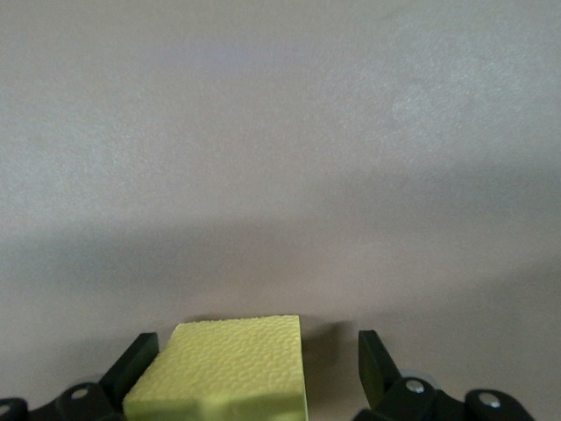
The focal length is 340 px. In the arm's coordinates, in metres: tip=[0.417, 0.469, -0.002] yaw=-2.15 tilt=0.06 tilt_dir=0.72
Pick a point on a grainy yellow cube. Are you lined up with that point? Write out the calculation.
Grainy yellow cube: at (224, 367)
Where the gripper would land: (260, 335)
Gap right in the image ~ -0.009 m
Gap up in the image ~ 0.006 m (measured parallel to the ground, though from here the point appears below the landing spot)
Image right, in the arm's axes = (cos(yaw), sin(yaw)) = (cos(-2.15), sin(-2.15)) = (-0.547, -0.837)
Image up, in the arm's axes = (-sin(yaw), cos(yaw)) = (0.837, -0.547)
Move = gap right * image right + gap up * image up = -0.009 * (-0.547, -0.837) + 0.006 * (0.837, -0.547) = (0.010, 0.004) m
Target = tip + move = (0.417, 0.469) + (0.010, 0.004) = (0.427, 0.473) m
Length of the move = sqrt(0.010**2 + 0.004**2) = 0.011 m
Lined up (within 0.02 m)? 0.011 < 0.02, so yes
